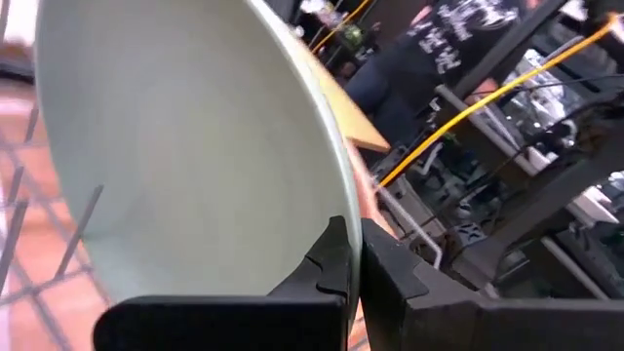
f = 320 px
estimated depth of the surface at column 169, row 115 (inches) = 5.5
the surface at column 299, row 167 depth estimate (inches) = 4.4
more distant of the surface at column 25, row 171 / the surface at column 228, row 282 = surface at column 25, row 171
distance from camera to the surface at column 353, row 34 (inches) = 91.0
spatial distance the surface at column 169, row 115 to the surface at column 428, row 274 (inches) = 4.9
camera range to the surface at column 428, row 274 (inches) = 2.6
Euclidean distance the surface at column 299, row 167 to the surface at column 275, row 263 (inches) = 1.8
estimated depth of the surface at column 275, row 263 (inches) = 5.2
